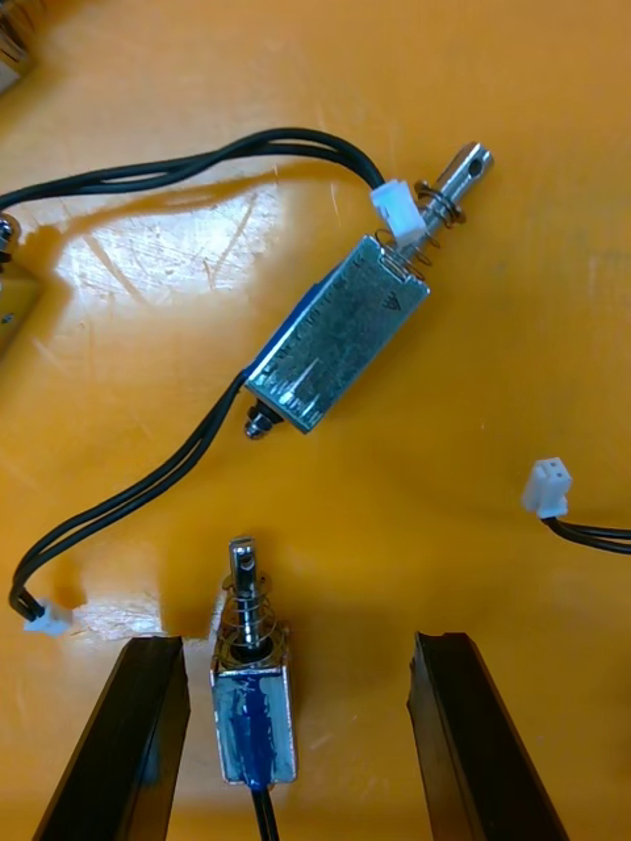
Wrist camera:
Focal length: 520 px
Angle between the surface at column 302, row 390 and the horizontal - 3°
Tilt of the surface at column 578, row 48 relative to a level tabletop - 0°
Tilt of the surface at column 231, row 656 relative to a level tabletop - 55°
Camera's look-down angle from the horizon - 74°
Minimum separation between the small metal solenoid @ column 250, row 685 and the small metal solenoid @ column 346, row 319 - 21 millimetres
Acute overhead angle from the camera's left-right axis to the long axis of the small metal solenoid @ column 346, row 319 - 54°
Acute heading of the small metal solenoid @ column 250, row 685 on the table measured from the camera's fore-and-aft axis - 5°
